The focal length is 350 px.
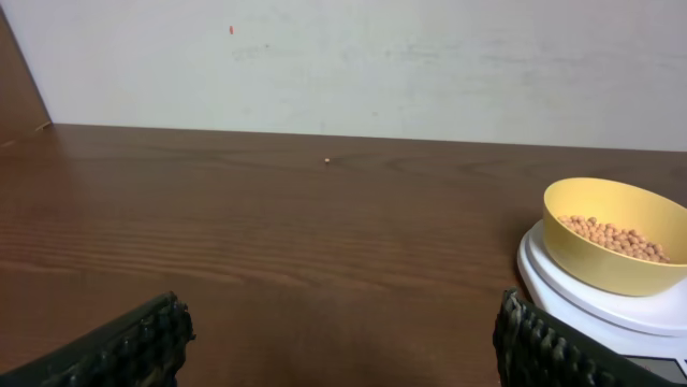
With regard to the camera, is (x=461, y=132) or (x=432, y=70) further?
(x=461, y=132)

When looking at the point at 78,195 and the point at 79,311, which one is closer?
the point at 79,311

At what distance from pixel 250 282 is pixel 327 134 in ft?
1.145

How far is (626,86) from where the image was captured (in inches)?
21.64

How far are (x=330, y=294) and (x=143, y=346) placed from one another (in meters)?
0.237

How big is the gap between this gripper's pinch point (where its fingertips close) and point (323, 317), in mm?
205

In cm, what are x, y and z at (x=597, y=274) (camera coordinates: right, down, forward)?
(19.2, 6.1, 26.5)

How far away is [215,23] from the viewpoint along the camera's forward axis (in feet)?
1.700

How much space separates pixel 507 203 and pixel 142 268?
419 mm

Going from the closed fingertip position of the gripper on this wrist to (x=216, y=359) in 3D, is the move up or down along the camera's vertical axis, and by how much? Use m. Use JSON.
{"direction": "down", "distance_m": 0.086}

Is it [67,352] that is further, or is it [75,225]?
[75,225]

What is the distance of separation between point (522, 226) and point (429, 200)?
11.1cm

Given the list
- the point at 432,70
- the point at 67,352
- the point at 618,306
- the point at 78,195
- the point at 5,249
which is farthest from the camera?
the point at 432,70

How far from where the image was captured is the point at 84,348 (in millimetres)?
66

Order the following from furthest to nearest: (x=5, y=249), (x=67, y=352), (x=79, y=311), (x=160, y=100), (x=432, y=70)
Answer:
(x=160, y=100), (x=432, y=70), (x=5, y=249), (x=79, y=311), (x=67, y=352)

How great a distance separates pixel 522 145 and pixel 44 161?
74.6cm

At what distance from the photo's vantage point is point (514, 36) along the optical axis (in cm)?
51.5

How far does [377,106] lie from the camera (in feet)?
1.899

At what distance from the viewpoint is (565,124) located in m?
0.587

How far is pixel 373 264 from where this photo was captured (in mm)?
342

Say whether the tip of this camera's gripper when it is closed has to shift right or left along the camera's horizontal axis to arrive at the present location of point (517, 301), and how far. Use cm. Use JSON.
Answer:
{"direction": "right", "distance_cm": 4.7}

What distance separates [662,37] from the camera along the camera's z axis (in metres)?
0.510

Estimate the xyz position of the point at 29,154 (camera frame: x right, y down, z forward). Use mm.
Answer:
(-467, -59, 507)

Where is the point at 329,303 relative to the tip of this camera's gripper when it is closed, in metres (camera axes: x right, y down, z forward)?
(-0.015, 0.060, 0.205)

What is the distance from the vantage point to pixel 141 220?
385 mm

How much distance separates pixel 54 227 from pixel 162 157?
175 millimetres

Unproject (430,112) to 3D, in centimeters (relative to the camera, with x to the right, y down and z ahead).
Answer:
(14.0, -13.7, 58.2)
